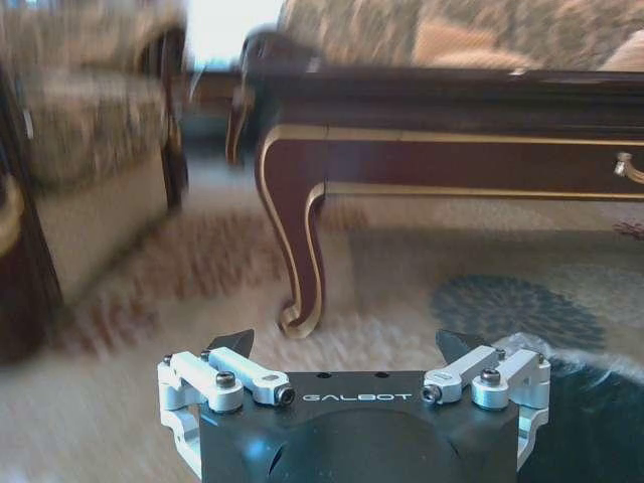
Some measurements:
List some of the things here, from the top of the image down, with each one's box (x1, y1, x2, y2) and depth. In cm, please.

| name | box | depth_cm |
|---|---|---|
| beige patterned sofa | [280, 0, 644, 69] | 218.4 |
| beige patterned sofa | [0, 1, 185, 302] | 80.5 |
| orange cushion | [413, 21, 495, 66] | 217.3 |
| dark wooden coffee table | [244, 63, 644, 337] | 64.5 |

